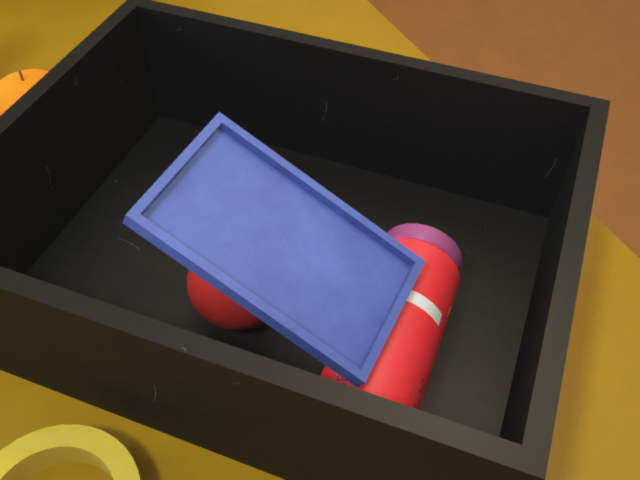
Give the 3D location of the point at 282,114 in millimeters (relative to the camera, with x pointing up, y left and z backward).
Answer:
(111, 33, -609)

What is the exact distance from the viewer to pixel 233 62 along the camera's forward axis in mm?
586

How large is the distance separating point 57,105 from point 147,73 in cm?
12.5

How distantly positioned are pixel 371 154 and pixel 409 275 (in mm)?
190

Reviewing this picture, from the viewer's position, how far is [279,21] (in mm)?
787

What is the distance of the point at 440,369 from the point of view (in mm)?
485

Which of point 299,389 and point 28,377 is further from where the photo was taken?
point 28,377

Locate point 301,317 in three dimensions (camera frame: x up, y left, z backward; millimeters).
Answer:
(-46, 11, -405)

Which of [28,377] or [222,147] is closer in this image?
[222,147]

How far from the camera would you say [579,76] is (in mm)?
2017

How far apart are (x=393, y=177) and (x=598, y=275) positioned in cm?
18.9

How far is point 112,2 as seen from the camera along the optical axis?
81.3cm

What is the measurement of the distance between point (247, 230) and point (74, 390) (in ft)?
0.547

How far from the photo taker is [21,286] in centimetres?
38.5

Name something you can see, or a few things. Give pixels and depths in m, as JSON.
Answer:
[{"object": "tray", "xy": [280, 247], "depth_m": 0.421}]

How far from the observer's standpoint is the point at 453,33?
2.165 meters

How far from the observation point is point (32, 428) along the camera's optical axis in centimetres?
45.8

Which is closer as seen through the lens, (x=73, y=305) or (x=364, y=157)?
(x=73, y=305)
